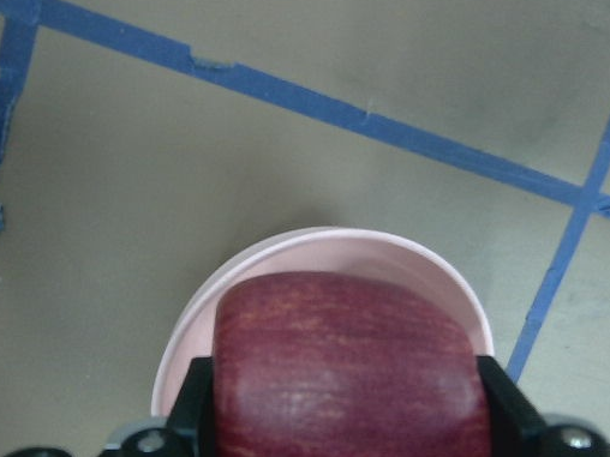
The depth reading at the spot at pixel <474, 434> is 0.124 metres.
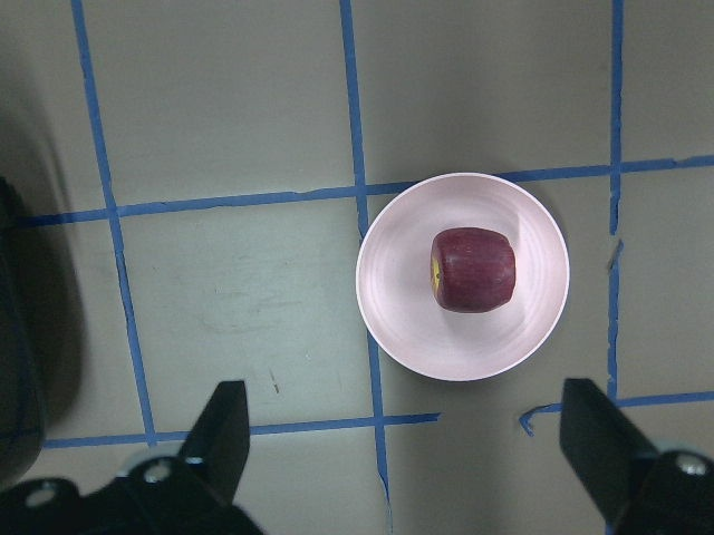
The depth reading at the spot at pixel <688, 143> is 0.485 metres.
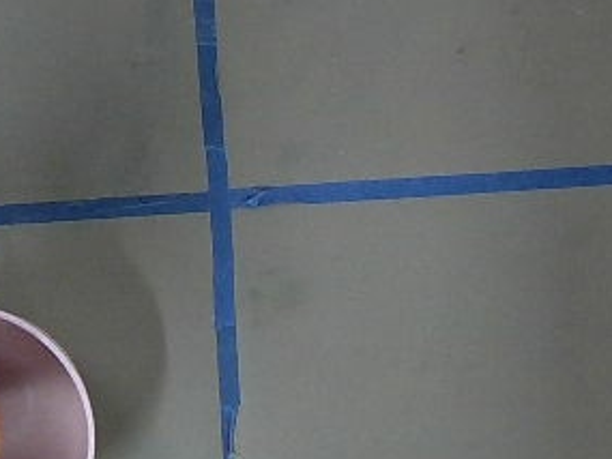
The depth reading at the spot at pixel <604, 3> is 0.487 metres.
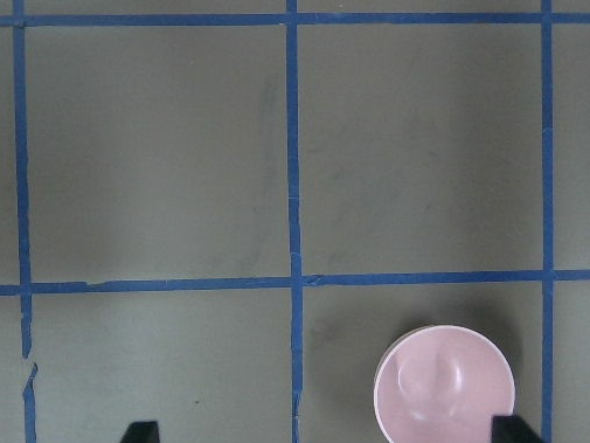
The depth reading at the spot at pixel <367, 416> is 0.504 metres.
